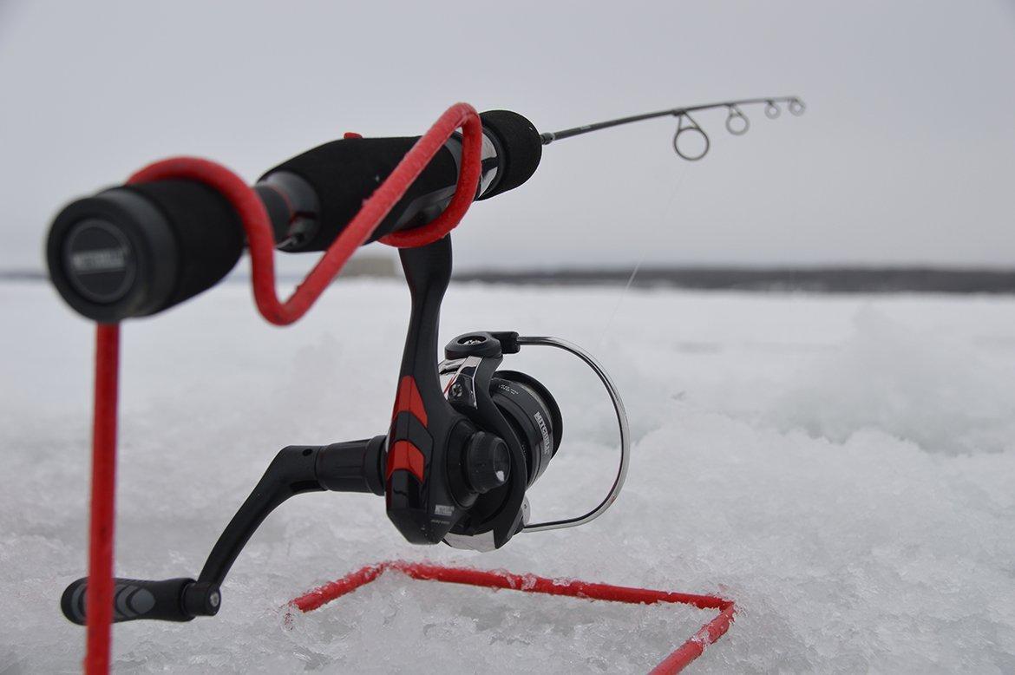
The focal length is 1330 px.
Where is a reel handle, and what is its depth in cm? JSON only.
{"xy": [147, 600], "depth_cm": 37.3}
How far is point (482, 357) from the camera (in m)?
0.430
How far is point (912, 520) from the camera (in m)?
0.514
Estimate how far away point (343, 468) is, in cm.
41.0
